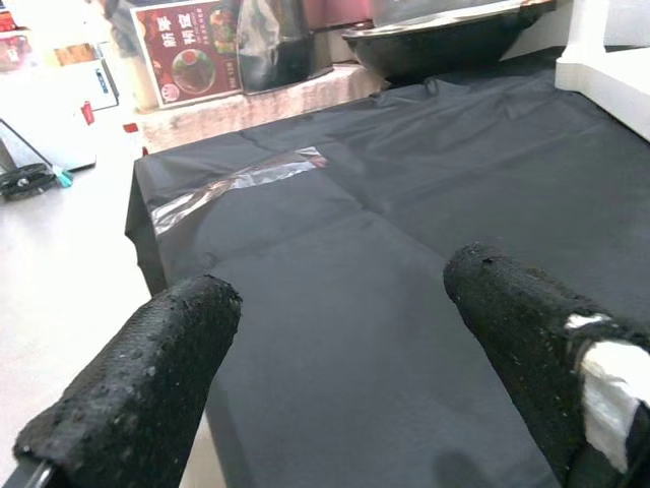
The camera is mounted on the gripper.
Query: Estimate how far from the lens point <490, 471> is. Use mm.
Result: Approx. 129 mm
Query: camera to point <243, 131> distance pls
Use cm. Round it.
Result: Approx. 57 cm
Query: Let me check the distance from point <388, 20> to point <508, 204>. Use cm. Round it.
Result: Approx. 65 cm
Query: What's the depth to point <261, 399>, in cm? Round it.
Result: Approx. 17 cm
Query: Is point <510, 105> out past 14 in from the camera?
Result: Yes
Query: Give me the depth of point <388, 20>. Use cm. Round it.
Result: Approx. 79 cm
